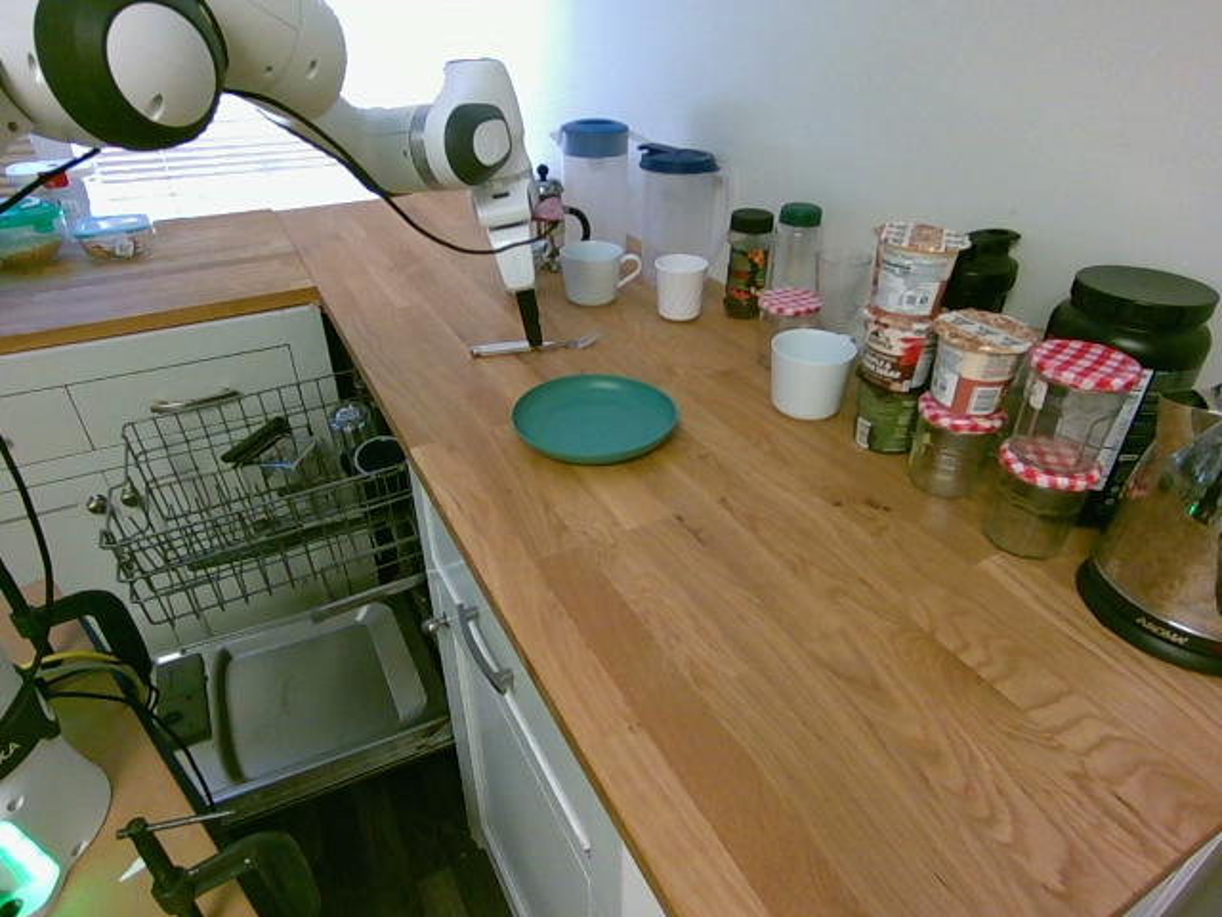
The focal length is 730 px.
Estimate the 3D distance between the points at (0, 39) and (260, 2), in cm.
17.3
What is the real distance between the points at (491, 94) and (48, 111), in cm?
47.8
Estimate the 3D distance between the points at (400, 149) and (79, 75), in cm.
40.8
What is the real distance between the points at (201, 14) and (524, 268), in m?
0.456
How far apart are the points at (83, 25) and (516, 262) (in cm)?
51.0
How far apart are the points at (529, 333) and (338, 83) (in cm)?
41.3
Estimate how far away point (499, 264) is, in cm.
89.3
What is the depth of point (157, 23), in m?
0.440
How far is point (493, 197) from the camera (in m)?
0.894
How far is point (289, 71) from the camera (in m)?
0.590
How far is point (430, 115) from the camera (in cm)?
79.2
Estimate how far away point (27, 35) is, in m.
0.428
